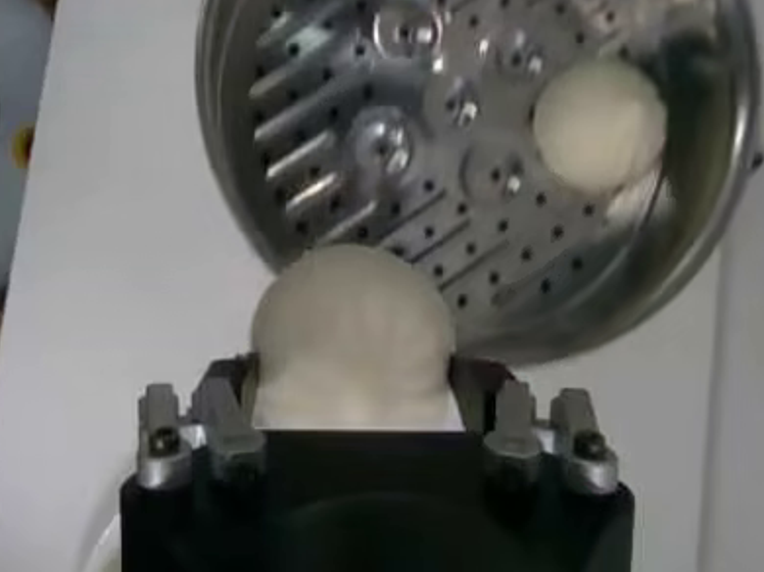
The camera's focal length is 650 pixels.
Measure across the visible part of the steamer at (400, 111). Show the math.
Actual size ≈ 28.8 cm
Opposite edges: (198, 111), (759, 111)
Size in the image = 759 - 198 = 561 px
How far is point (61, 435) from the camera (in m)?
0.502
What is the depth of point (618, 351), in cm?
54.2
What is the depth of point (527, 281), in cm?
39.0
